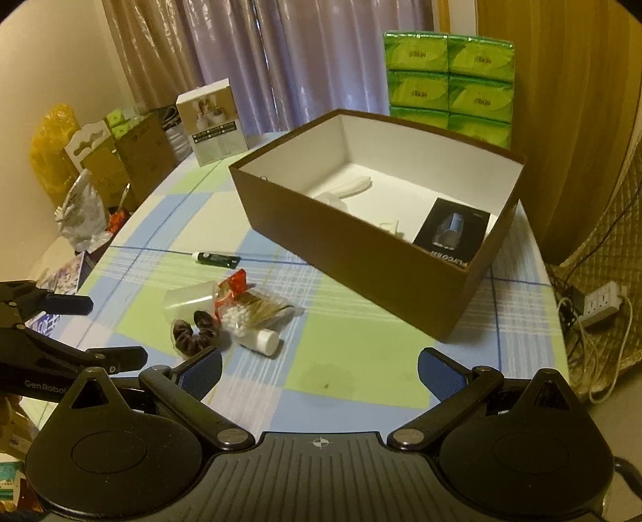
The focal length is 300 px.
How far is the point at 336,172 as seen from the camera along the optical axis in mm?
531

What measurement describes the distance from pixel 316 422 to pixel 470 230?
27.6 centimetres

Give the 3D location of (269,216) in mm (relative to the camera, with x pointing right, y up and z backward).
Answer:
(-66, 80, -389)

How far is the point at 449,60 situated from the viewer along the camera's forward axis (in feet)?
1.346

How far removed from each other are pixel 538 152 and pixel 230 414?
84.1cm

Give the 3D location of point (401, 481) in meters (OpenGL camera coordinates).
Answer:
(0.015, -0.037, -0.044)

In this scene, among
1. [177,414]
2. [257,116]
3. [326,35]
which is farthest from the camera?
[257,116]

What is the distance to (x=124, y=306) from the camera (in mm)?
400

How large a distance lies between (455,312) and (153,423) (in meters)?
0.249

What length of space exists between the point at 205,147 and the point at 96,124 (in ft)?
3.667

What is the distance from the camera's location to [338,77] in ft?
3.996

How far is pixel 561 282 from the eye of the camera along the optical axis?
1.956 ft

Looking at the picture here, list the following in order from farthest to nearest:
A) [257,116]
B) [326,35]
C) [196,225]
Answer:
[257,116] > [326,35] > [196,225]

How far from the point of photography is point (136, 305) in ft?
1.302

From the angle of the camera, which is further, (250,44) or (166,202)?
(250,44)

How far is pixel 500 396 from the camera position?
2.91 inches

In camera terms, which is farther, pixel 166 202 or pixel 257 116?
pixel 257 116

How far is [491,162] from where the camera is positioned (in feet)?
1.127

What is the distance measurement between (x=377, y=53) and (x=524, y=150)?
34.79 inches

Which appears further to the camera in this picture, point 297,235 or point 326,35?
point 326,35

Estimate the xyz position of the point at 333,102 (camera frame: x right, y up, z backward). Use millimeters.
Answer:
(71, 879, -1330)

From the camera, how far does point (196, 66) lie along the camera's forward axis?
1.212 metres

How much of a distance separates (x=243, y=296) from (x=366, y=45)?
132.1cm
